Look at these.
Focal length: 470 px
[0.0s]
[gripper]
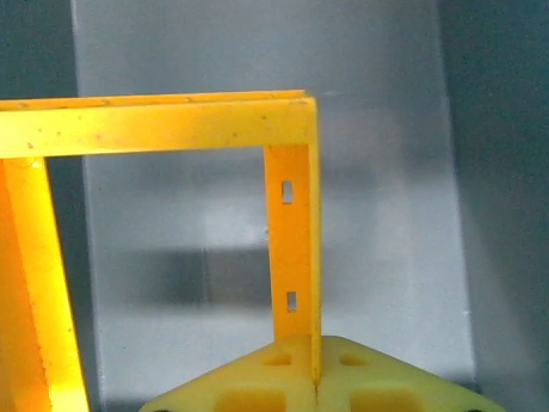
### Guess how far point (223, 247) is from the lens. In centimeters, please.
16.3

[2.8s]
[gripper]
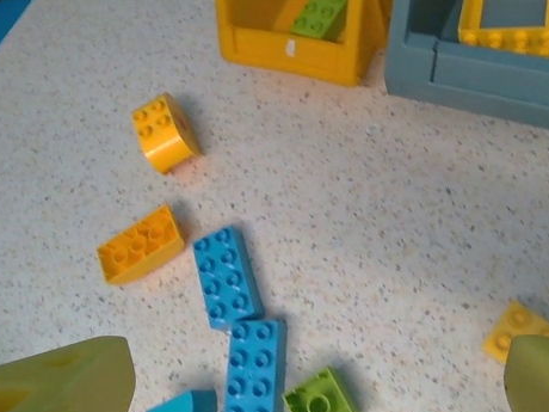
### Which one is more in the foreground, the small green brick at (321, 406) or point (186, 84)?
small green brick at (321, 406)

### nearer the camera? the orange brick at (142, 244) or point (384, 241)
point (384, 241)

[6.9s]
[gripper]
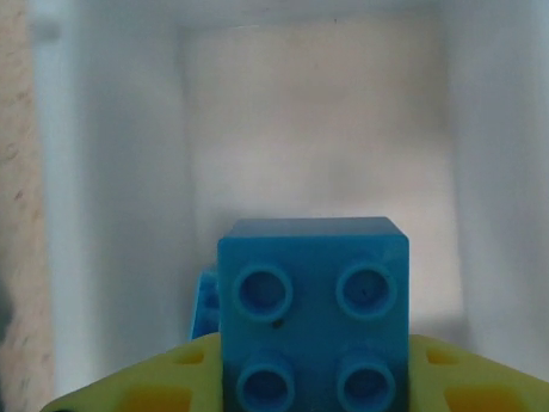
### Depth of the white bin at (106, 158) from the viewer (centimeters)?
12.2

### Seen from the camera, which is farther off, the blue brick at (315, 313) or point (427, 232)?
point (427, 232)

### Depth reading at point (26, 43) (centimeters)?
19.0

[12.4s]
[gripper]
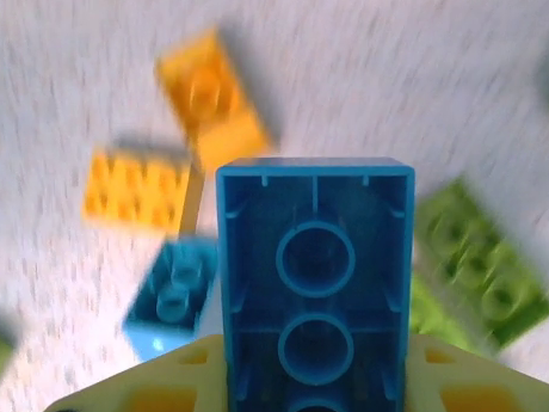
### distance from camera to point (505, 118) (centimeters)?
19.6

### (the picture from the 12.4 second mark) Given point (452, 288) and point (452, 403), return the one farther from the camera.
point (452, 288)

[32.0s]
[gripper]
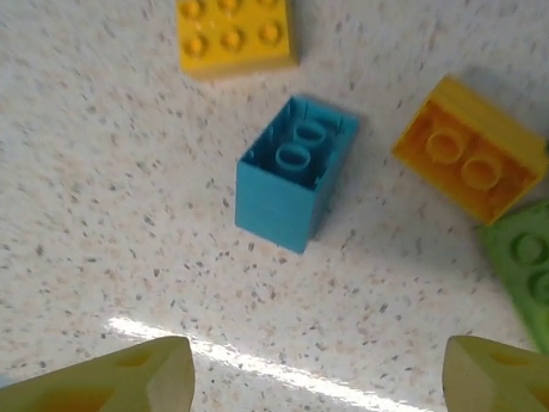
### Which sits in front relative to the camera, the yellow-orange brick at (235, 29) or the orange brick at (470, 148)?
orange brick

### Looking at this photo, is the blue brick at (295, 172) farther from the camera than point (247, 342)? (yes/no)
No.

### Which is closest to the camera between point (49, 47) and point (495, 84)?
point (495, 84)

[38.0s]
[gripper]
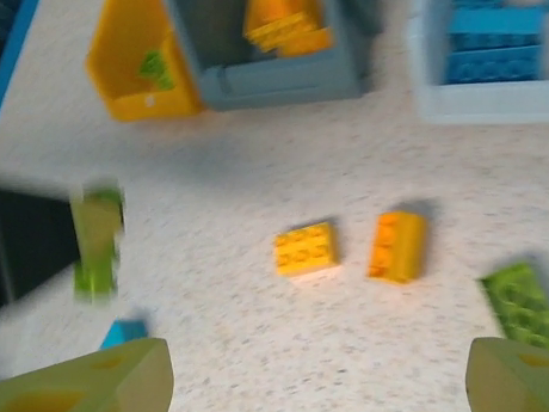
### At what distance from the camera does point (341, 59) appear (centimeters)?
33.6

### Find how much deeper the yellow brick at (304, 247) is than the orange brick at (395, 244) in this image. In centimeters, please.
4.8

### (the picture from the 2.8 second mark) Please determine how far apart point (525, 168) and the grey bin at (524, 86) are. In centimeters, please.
5.9

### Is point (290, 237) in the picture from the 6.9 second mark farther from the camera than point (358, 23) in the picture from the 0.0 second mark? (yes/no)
No.

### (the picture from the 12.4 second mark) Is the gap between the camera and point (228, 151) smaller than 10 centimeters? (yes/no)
No.

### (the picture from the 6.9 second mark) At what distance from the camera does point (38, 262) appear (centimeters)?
19.2

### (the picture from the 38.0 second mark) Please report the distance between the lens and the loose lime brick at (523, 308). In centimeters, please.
26.8

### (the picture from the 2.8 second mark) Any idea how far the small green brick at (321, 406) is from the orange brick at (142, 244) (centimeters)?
17.3

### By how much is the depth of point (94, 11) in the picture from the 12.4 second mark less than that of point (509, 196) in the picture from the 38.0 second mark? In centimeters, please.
7.0

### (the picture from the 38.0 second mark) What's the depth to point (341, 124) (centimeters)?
39.6

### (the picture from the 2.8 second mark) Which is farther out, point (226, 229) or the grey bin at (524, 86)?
point (226, 229)

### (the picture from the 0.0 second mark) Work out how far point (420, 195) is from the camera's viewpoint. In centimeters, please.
15.5

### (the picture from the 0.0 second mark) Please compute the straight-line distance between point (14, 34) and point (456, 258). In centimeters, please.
15.4

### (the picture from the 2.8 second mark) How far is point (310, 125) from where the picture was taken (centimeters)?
35.6

